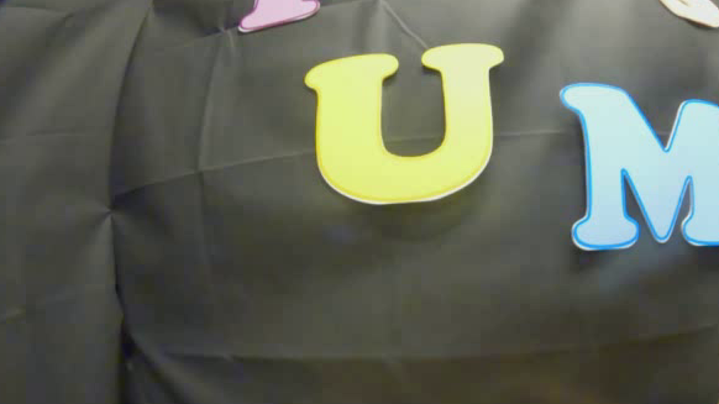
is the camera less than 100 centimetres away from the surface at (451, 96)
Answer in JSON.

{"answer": true}

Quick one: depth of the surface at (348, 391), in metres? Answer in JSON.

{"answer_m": 0.66}

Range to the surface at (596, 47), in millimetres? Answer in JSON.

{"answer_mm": 606}

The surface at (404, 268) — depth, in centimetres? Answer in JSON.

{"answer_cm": 64}

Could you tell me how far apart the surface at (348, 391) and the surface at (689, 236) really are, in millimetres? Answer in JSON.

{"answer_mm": 720}

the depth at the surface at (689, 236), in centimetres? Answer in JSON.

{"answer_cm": 52}

